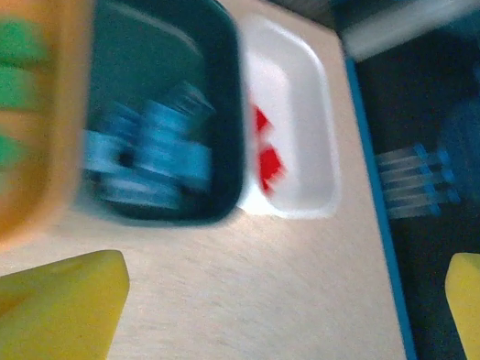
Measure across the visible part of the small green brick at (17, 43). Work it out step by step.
Physical size: about 3.3 cm
Opposite edges: (17, 19), (17, 64)
Apparent size = 64 - 19 = 45 px
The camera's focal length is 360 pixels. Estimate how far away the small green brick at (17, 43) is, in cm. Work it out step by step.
Distance from the camera = focal length * physical size / apparent size = 360 * 3.3 / 45 = 26.4 cm
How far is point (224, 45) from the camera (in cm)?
40.6
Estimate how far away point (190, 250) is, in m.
0.364
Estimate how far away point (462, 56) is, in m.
0.640
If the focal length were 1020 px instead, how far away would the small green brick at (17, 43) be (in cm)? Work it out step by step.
Distance from the camera = focal length * physical size / apparent size = 1020 * 3.3 / 45 = 74.8 cm
